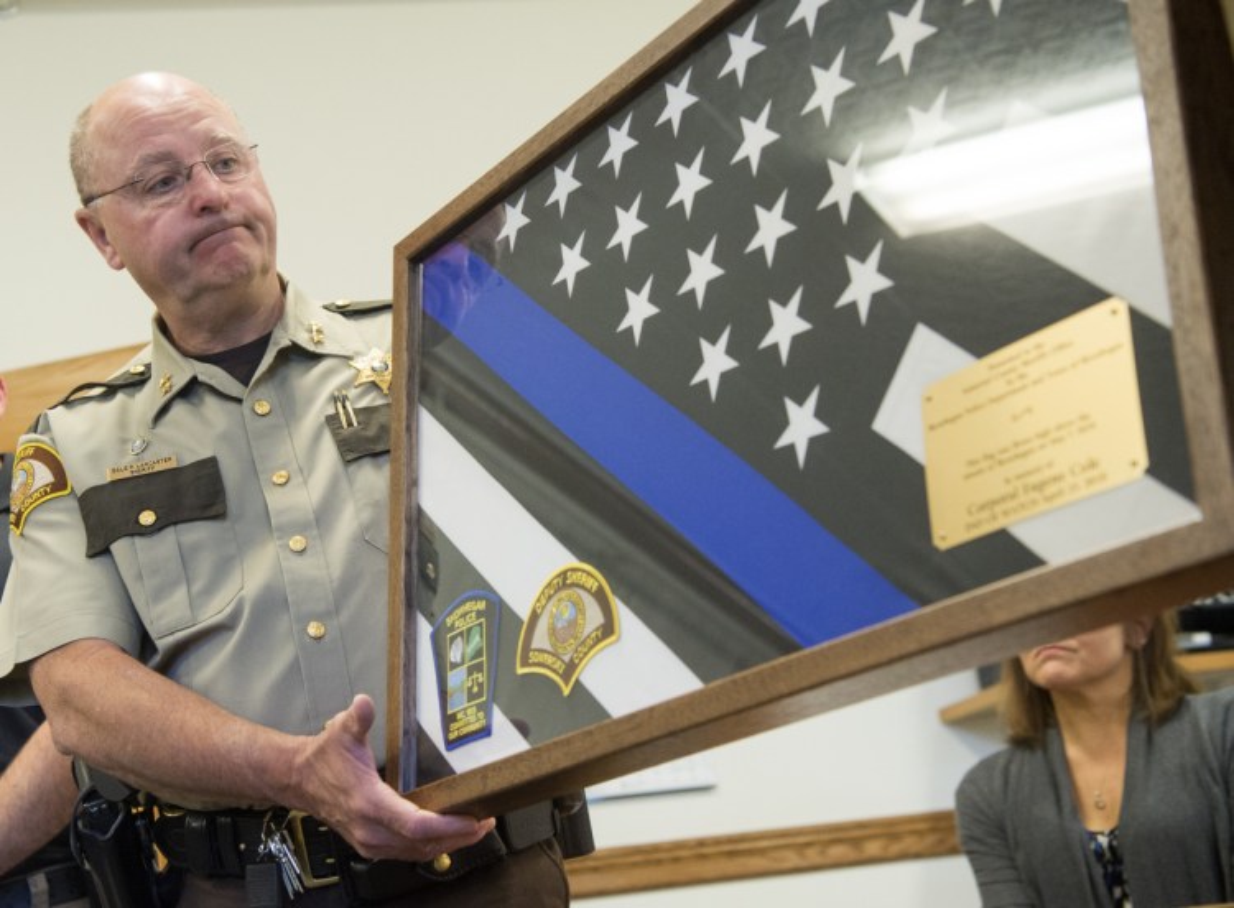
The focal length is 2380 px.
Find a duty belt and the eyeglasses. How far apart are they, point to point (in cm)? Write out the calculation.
Duty belt: pixel (328, 847), depth ≈ 214.9 cm
Eyeglasses: pixel (181, 175), depth ≈ 236.2 cm
Gap across the image ≈ 65.4 cm
Depth gap = 236.2 - 214.9 = 21.3 cm
Distance = √(gap across the image² + depth gap²) = √(65.4² + 21.3²) = 68.8 cm
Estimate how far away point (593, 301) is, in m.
1.93
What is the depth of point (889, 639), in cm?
156.2
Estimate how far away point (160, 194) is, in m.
2.37
